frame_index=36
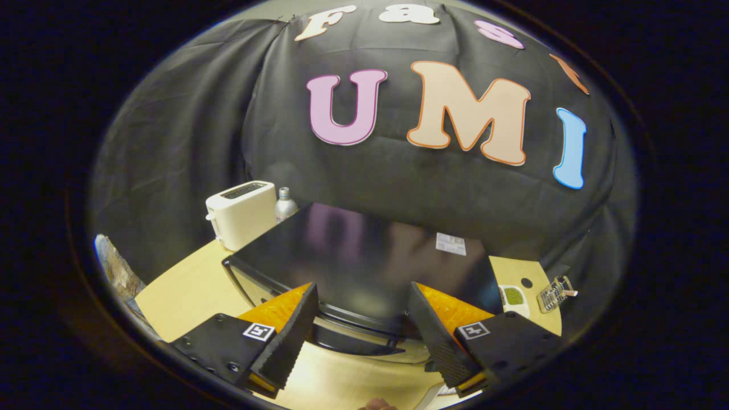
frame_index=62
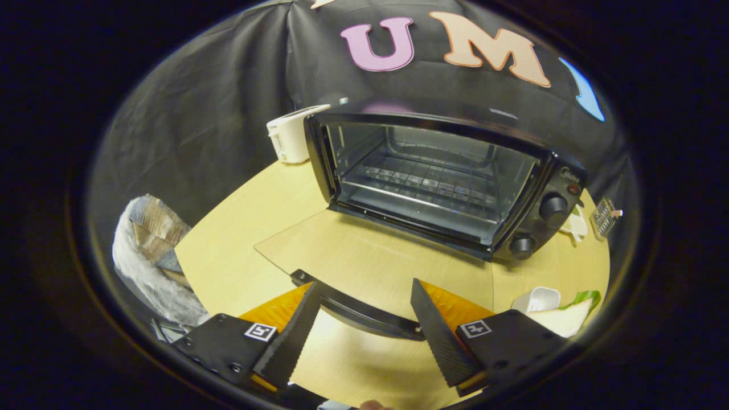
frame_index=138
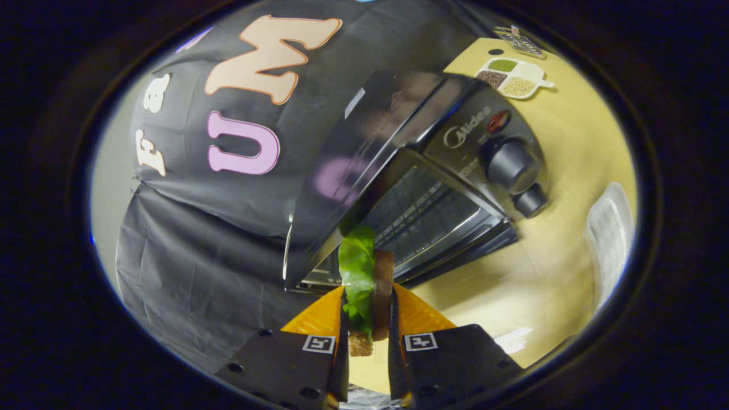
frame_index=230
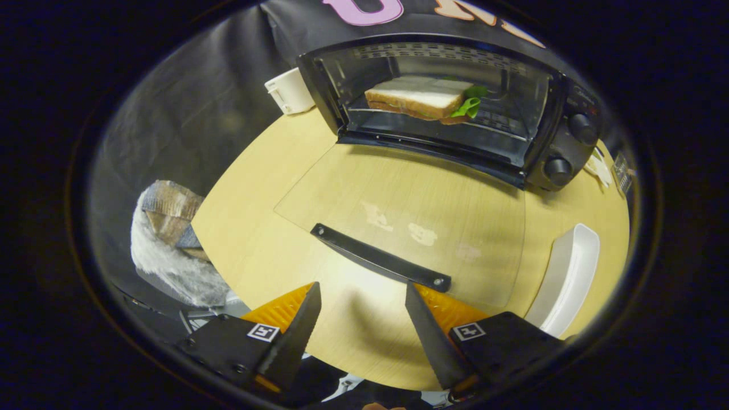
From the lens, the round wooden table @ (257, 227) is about 27.7 cm away.
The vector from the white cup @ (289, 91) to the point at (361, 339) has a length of 59.3 cm.
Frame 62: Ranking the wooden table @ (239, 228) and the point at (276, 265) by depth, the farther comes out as the wooden table @ (239, 228).
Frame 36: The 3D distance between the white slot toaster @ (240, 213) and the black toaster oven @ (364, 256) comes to 38.0 cm.
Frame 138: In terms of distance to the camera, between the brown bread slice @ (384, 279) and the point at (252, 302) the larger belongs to the point at (252, 302).
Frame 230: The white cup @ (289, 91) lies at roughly 35.5 cm from the camera.
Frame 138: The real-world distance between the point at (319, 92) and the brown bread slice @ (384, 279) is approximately 56.6 cm.
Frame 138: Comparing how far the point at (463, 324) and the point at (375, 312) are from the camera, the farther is the point at (463, 324).
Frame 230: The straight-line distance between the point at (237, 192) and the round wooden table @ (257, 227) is 15.4 cm.
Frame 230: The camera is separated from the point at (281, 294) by 21.2 cm.
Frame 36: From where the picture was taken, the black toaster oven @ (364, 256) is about 22.0 cm away.
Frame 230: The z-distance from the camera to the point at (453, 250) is 18.2 cm.
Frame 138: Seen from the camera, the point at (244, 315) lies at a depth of 54.1 cm.
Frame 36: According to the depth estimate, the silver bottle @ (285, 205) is 42.9 cm from the camera.
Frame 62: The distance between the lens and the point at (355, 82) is 57.4 cm.
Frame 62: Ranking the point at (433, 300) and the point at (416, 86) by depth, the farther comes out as the point at (416, 86).
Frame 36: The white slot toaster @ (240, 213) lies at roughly 40.3 cm from the camera.
